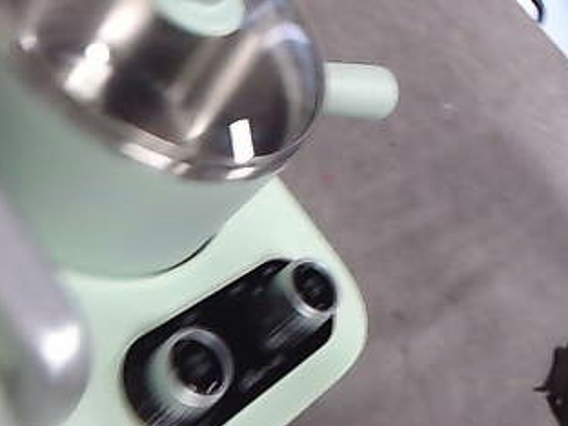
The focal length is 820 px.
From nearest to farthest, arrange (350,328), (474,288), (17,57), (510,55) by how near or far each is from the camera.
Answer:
(17,57)
(350,328)
(474,288)
(510,55)

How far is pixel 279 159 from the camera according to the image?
355 millimetres

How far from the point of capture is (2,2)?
0.313 metres

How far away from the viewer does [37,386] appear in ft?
0.889

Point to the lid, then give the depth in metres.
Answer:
[146,31], 0.345 metres

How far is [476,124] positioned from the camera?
732mm

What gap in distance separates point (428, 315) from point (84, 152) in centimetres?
31.5

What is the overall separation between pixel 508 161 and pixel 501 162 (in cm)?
1.3

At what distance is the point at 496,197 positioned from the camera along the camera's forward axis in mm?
686

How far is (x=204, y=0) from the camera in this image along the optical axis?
346mm

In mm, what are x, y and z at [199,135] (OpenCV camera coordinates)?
(-35, -32, 341)

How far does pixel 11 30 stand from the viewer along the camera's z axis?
1.007ft

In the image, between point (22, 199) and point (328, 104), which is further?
point (328, 104)

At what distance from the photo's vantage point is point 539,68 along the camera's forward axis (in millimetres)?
869

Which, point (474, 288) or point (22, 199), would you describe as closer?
point (22, 199)

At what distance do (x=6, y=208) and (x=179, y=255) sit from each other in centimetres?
12.0

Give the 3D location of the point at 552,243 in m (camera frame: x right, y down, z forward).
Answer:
(0.222, 0.025, 0.693)

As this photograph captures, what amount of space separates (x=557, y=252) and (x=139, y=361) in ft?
1.458
